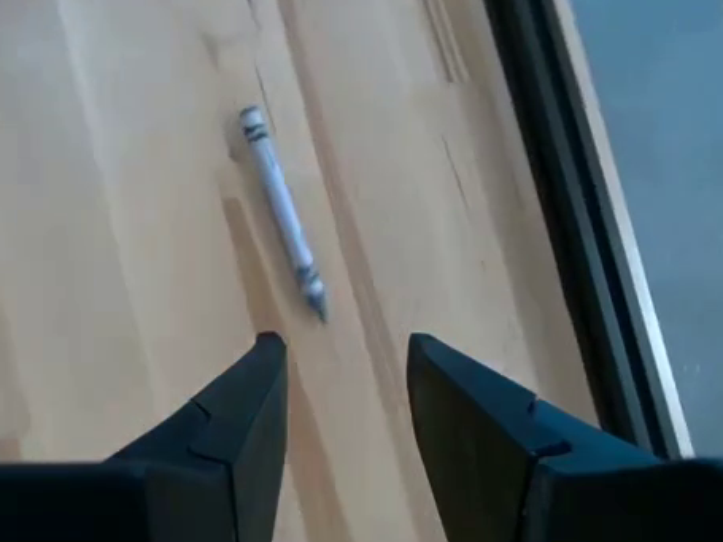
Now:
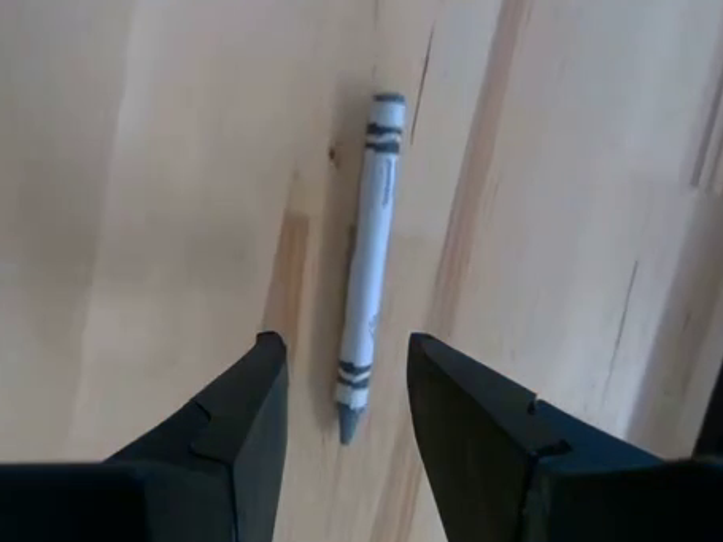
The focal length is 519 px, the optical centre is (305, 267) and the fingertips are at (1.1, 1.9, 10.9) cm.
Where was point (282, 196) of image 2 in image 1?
[215, 192]
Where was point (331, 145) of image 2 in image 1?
[229, 151]
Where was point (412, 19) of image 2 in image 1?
[241, 62]
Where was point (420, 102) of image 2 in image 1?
[267, 103]
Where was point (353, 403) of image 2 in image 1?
[314, 291]
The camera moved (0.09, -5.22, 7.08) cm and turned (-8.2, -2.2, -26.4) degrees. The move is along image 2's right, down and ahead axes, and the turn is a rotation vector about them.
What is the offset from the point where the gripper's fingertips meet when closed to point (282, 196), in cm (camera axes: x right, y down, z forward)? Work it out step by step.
In image 1: (215, 192)
Lens distortion: small
With the camera's turn undone = (215, 192) rotated by (8.2, 2.2, 26.4) degrees = (293, 88)
Disparity in y = 88 − 196 = -108 px
Pixels from centre = 88 − 267 = -179 px
Depth = (focal length × move down − pixels from centre × move ahead) ÷ disparity = (519 × (-5.22) − (-179) × 7.08) ÷ (-108) = (-2709.18 − (-1267.32)) ÷ (-108) = -1441.86 ÷ (-108) = 13.4 cm
Right of the camera = (x − centre x) × depth ÷ focal length = (282 − 305) × 13.4 ÷ 519 = -0.6 cm
Down from the camera = (y − centre y) × depth ÷ focal length = (196 − 267) × 13.4 ÷ 519 = -1.8 cm
Offset = (right, down, depth) − fingertips = (-0.6, -1.8, 13.4) − (1.1, 1.9, 10.9) = (-1.7, -3.7, 2.5) cm
Would the fingertips close on that exact spot? no
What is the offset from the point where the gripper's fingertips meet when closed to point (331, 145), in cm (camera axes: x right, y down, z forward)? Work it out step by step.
In image 1: (229, 151)
Lens distortion: small
With the camera's turn undone = (229, 151) rotated by (8.2, 2.2, 26.4) degrees = (325, 54)
Disparity in y = 54 − 145 = -91 px
Pixels from centre = 54 − 267 = -213 px
Depth = (focal length × move down − pixels from centre × move ahead) ÷ disparity = (519 × (-5.22) − (-213) × 7.08) ÷ (-91) = (-2709.18 − (-1508.04)) ÷ (-91) = -1201.14 ÷ (-91) = 13.2 cm
Right of the camera = (x − centre x) × depth ÷ focal length = (331 − 305) × 13.2 ÷ 519 = 0.7 cm
Down from the camera = (y − centre y) × depth ÷ focal length = (145 − 267) × 13.2 ÷ 519 = -3.1 cm
Offset = (right, down, depth) − fingertips = (0.7, -3.1, 13.2) − (1.1, 1.9, 10.9) = (-0.4, -5.0, 2.3) cm
Would the fingertips close on that exact spot? no
